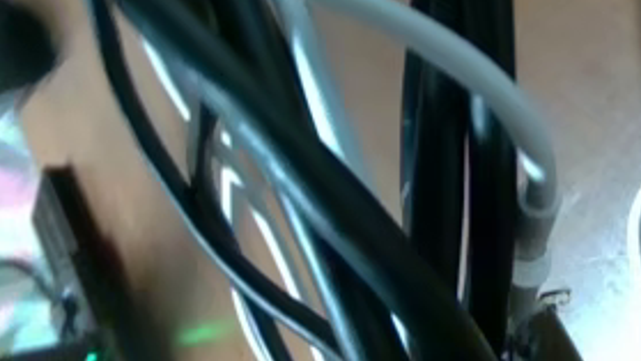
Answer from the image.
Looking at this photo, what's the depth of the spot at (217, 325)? 46.8 centimeters
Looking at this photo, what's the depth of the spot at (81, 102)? 64.4 centimeters
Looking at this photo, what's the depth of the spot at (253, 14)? 8.3 centimeters
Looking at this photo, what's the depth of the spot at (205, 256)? 47.6 centimeters
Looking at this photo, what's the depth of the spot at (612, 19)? 23.0 centimeters
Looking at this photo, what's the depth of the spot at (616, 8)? 22.8 centimeters
